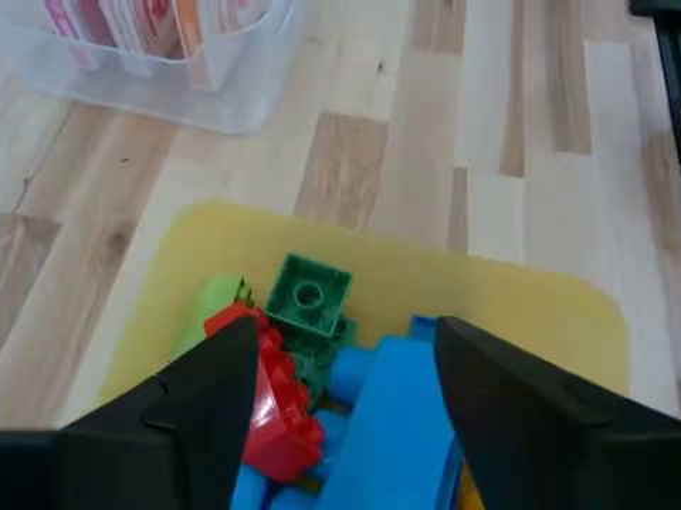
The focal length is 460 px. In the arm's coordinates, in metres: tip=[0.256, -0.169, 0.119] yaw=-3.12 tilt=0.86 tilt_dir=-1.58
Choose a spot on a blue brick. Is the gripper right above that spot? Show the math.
Blue brick: at (399, 427)
Spot straight below the gripper: (326, 414)
Offset right in the image ≈ 0.027 m
Offset up in the image ≈ -0.007 m
Image right, in the arm's axes = (cos(yaw), sin(yaw)) = (cos(-3.12), sin(-3.12)) = (-1.000, -0.022)
Image up, in the arm's axes = (-sin(yaw), cos(yaw)) = (0.022, -1.000)
Move = offset right · image right + offset up · image up = 0.027 · (-1.000, -0.022) + (-0.007) · (0.022, -1.000) = (-0.027, 0.006) m
Goal = tip + move = (0.256, -0.169) + (-0.027, 0.006) = (0.229, -0.163) m
Length of the move = √((-0.027)² + 0.006²) = 0.028 m
Lined up (within 0.02 m)? 0.028 ≥ 0.02, so no
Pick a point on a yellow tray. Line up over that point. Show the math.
Yellow tray: at (562, 319)
Spot straight below the gripper: (326, 414)
Offset right in the image ≈ 0.138 m
Offset up in the image ≈ 0.061 m
Image right, in the arm's axes = (cos(yaw), sin(yaw)) = (cos(-3.12), sin(-3.12)) = (-1.000, -0.022)
Image up, in the arm's axes = (-sin(yaw), cos(yaw)) = (0.022, -1.000)
Move = offset right · image right + offset up · image up = 0.138 · (-1.000, -0.022) + 0.061 · (0.022, -1.000) = (-0.137, -0.064) m
Goal = tip + move = (0.256, -0.169) + (-0.137, -0.064) = (0.119, -0.233) m
Length of the move = √((-0.137)² + (-0.064)²) = 0.151 m
Lined up before moving (within 0.02 m)? 0.151 ≥ 0.02, so no
